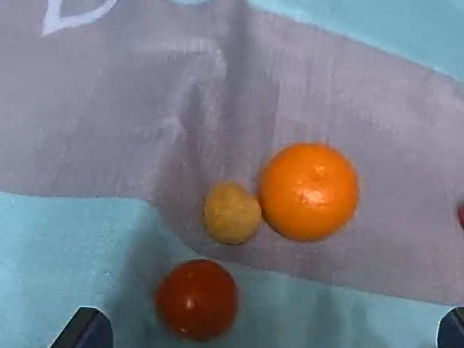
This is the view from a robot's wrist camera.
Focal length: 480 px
- If the big orange at pixel (309, 191) were moved halfway toward the small tan fruit at pixel (232, 213), would it then be left of the small tan fruit at pixel (232, 213) in the camera's view?
- no
- Would a gripper starting at the right edge of the image have less or more risk of hitting the big orange at pixel (309, 191) than one at the left edge?
- more
- In a NumPy image array indexed as img[row, col] with row 0 at the top, is the row index of the small tan fruit at pixel (232, 213) larger than that of the large red tomato at pixel (198, 299)?
- no
- If y counts upward from the bottom of the image, does min(y of the large red tomato at pixel (198, 299), y of the small tan fruit at pixel (232, 213)) equal the y of the large red tomato at pixel (198, 299)?
- yes
